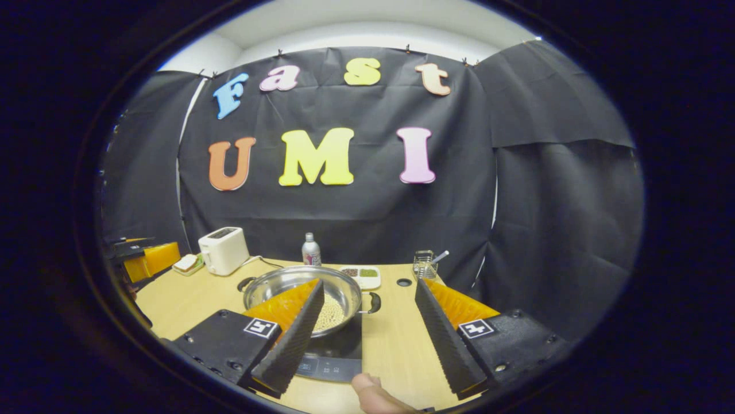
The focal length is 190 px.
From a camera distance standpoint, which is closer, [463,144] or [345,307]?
[345,307]

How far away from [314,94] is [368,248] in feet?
3.119

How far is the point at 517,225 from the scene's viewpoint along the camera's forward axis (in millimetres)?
642

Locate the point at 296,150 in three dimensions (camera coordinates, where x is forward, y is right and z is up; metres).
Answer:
(0.803, -0.347, 0.329)

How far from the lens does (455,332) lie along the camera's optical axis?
2.64 inches

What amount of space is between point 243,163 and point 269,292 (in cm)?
75.3

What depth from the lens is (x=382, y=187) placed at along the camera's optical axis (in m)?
0.845

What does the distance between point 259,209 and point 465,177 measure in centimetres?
104.7

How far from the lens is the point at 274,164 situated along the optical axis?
0.802 metres

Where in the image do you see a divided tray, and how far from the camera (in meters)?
(362, 275), 0.657 meters

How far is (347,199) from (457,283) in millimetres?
833

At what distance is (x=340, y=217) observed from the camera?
860mm

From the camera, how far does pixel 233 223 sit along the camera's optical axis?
2.705 ft

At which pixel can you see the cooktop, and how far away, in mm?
(339,348), 274 mm

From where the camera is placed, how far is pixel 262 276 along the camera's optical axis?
1.384ft

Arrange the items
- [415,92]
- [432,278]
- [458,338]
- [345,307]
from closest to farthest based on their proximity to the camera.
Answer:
[458,338], [345,307], [432,278], [415,92]

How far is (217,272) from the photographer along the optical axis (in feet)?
1.671

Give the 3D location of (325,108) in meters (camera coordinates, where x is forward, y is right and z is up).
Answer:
(0.784, -0.217, 0.582)

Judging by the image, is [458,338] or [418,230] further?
[418,230]
